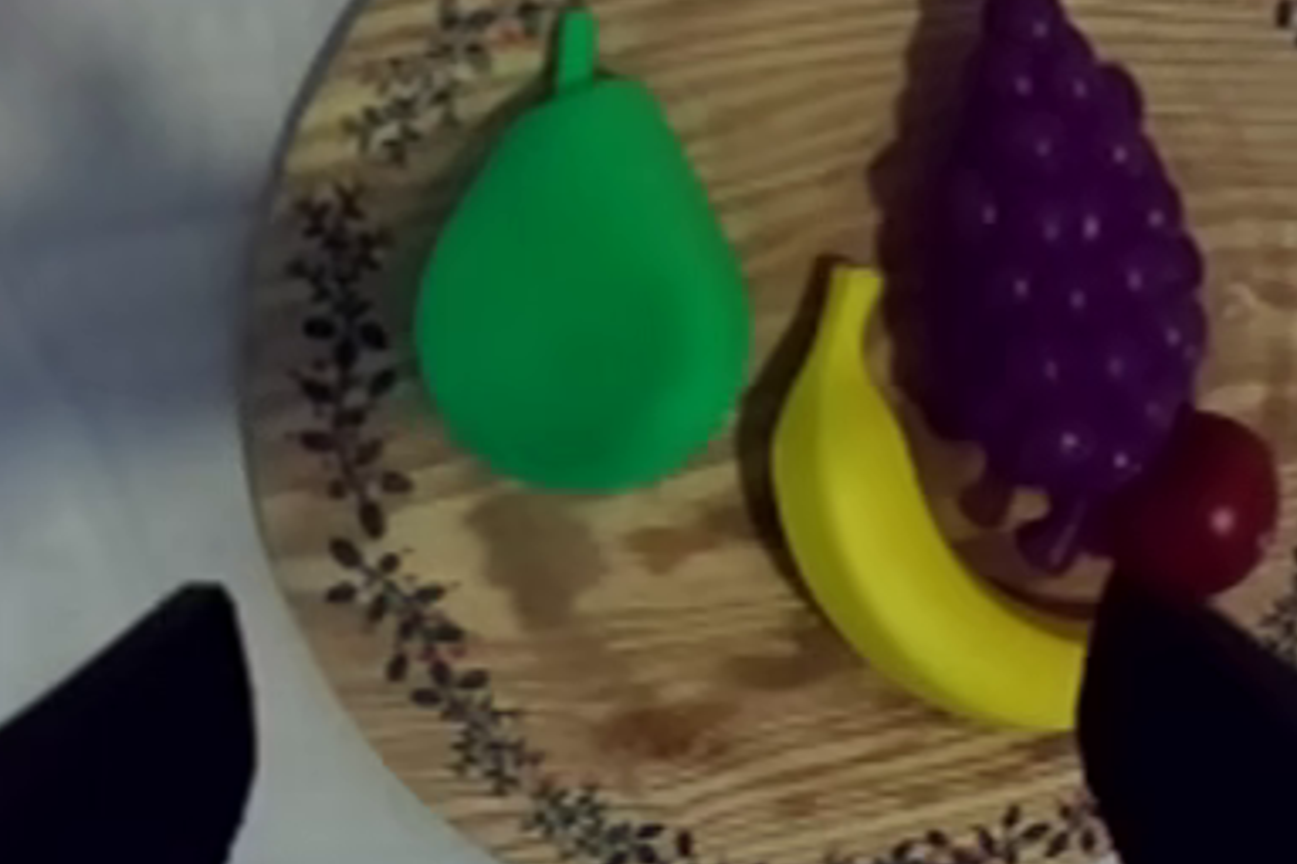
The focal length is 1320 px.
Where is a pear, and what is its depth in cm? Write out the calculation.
Pixel: (577, 303)
Edge pixels: (503, 472), (682, 150)
Size in pixels = sqrt((682 - 503)**2 + (472 - 150)**2) = 368 px
Physical size ~ 7.7 cm
Depth = focal length * physical size / size in pixels = 1320 * 7.7 / 368 = 27.6 cm
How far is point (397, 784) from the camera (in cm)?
33.5
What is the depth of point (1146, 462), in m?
0.29
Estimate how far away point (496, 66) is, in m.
0.29
